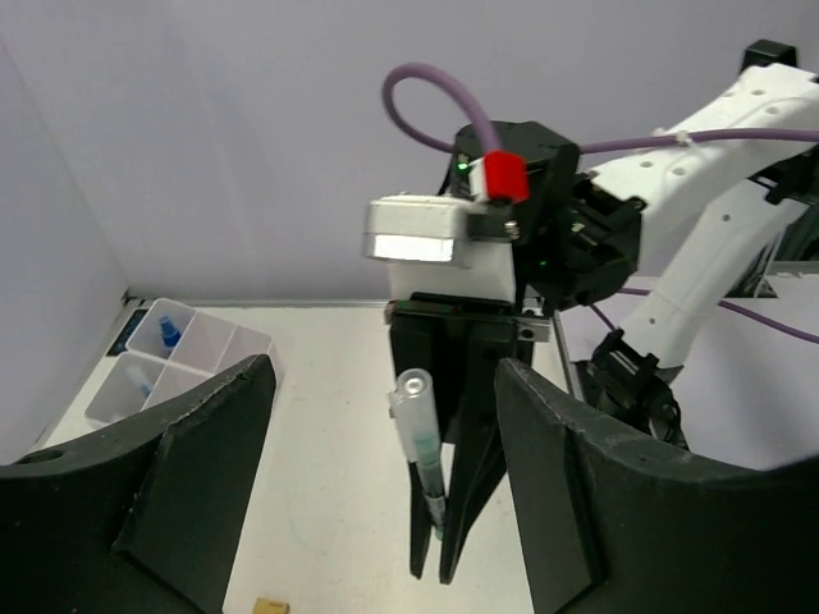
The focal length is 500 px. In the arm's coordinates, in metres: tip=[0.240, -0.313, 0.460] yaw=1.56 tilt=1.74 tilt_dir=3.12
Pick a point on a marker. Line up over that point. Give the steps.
Marker: at (413, 412)
Where the gripper would land: (408, 563)
Gap right in the picture ≈ 0.008 m
Gap up in the picture ≈ 0.007 m
Picture right, in the arm's axes = (cos(yaw), sin(yaw)) = (cos(1.56), sin(1.56)) = (0.011, 1.000)
Picture up, in the arm's axes = (-sin(yaw), cos(yaw)) = (-1.000, 0.011)
Move = gap right · picture right + gap up · picture up = 0.008 · (0.011, 1.000) + 0.007 · (-1.000, 0.011) = (-0.007, 0.008) m
Goal = tip + move = (0.240, -0.313) + (-0.007, 0.008) = (0.233, -0.305) m
Length of the move = √((-0.007)² + 0.008²) = 0.011 m
Lined up before moving (within 0.02 m)? 0.011 < 0.02, so yes
